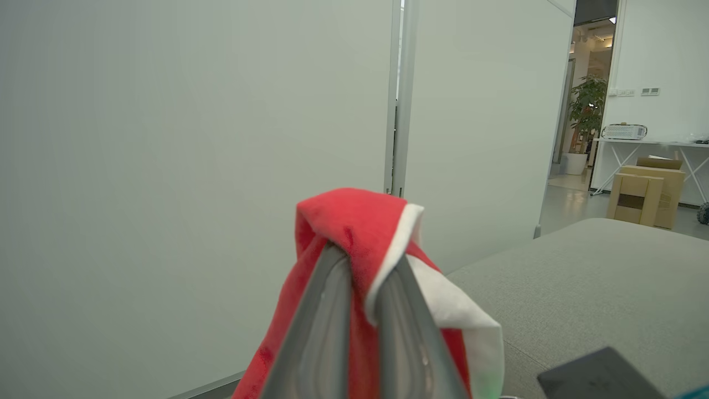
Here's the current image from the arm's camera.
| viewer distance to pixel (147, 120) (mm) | 460 |
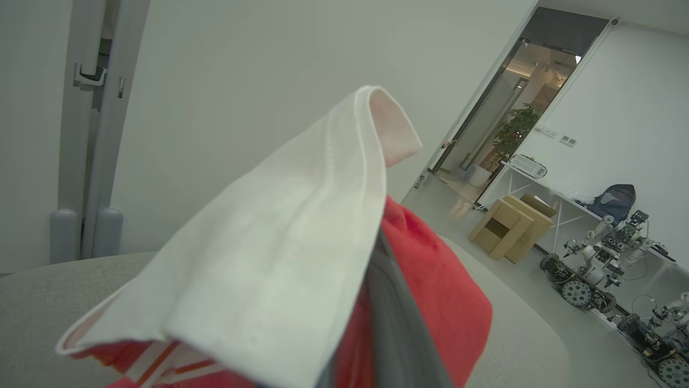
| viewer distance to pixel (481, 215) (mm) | 3547 |
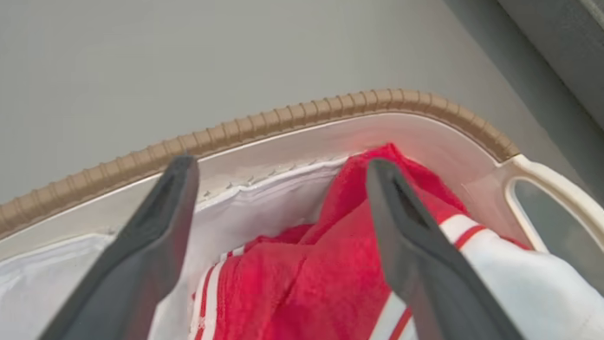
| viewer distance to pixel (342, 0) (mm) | 440 |
